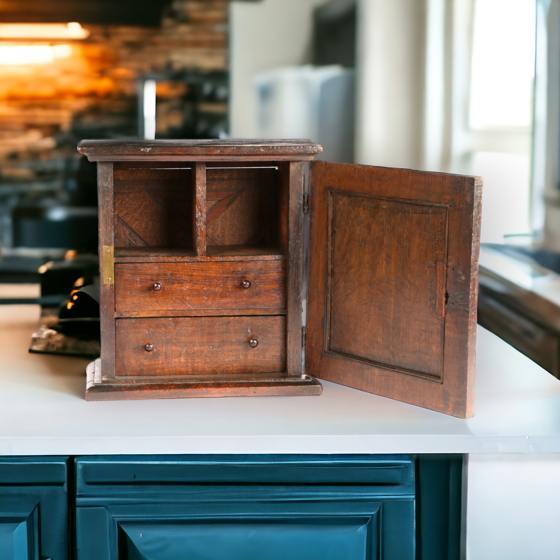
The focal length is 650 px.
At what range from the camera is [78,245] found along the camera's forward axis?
2438 millimetres

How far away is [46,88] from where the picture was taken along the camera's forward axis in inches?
93.0

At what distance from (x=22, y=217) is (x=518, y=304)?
1798 millimetres

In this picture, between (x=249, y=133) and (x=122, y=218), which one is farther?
(x=249, y=133)

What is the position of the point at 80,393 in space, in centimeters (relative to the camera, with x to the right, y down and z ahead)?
(-32, 18, 104)

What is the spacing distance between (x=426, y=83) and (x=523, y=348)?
47.7 inches

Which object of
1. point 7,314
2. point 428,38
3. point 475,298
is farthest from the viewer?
point 428,38

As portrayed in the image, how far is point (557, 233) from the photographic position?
64.2 inches

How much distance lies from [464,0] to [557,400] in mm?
1579

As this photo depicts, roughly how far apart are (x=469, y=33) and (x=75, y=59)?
4.59ft

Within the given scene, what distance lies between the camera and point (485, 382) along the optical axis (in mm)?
1135

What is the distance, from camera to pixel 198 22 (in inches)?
95.4

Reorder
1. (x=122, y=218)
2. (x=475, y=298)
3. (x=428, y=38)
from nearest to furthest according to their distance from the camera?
(x=475, y=298), (x=122, y=218), (x=428, y=38)

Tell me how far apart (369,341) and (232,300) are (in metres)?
0.23

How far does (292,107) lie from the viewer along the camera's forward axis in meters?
2.40

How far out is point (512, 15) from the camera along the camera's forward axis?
184 cm

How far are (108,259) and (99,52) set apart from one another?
164 centimetres

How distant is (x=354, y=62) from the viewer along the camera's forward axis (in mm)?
2406

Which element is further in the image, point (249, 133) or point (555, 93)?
point (249, 133)

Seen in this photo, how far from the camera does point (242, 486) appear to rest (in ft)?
2.99

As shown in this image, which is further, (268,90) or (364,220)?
(268,90)

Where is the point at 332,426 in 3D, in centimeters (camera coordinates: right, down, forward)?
(7, 21, 92)

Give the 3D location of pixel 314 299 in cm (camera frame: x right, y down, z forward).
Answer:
(6, 3, 111)
